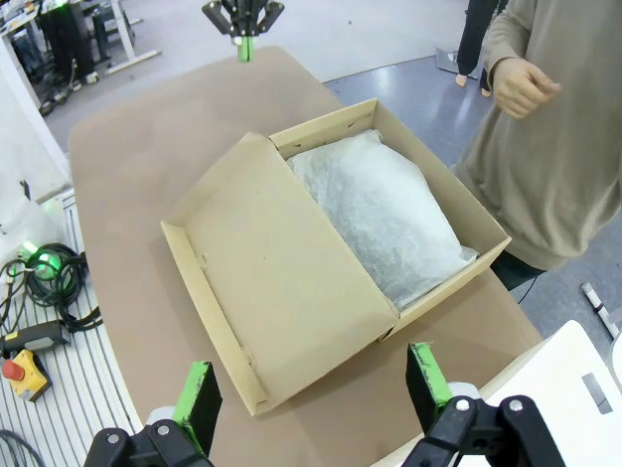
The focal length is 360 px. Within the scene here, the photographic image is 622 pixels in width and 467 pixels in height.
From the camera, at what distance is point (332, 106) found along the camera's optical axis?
0.758m

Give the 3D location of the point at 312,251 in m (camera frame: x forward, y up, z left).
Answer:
(0.459, -0.023, -0.002)

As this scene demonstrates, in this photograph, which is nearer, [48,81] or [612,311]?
[612,311]

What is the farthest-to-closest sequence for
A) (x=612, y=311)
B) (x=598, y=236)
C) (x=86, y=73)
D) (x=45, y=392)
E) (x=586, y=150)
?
(x=86, y=73) > (x=598, y=236) > (x=612, y=311) > (x=45, y=392) > (x=586, y=150)

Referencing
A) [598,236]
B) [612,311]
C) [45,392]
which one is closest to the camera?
[45,392]

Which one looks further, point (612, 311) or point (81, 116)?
point (81, 116)

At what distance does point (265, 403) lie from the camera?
44.9cm

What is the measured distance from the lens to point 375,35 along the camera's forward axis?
275.7 cm

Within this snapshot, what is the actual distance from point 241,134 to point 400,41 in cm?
264.5

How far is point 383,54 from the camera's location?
2588mm

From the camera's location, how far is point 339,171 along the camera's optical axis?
554mm

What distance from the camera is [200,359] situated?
482 mm

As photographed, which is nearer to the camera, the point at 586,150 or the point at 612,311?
the point at 586,150

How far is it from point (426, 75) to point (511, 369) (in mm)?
2561

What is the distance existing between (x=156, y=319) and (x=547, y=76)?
715 mm

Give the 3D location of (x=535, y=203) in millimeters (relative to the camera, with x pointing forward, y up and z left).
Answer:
(545, 55, -392)

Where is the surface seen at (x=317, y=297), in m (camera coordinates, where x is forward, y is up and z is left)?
(0.443, -0.080, -0.008)

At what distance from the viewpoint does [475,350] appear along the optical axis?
1.607 feet

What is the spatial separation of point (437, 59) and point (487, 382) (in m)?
2.787

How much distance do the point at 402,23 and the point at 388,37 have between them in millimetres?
399

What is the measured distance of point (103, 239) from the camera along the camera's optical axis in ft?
1.902

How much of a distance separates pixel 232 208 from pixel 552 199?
53.0 cm

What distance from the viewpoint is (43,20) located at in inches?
72.08
